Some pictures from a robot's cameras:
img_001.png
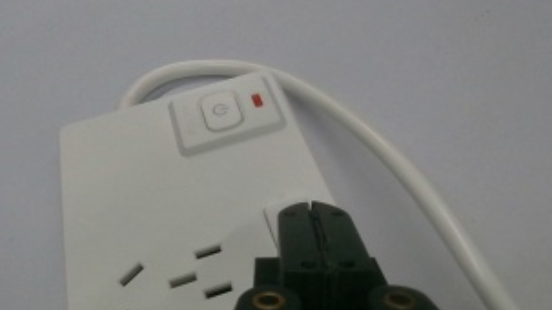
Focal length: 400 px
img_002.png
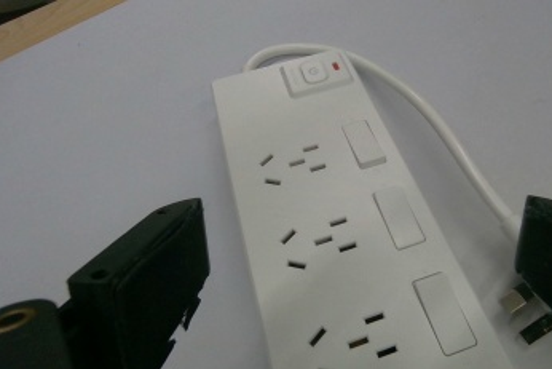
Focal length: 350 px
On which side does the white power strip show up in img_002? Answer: right
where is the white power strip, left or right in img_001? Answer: left
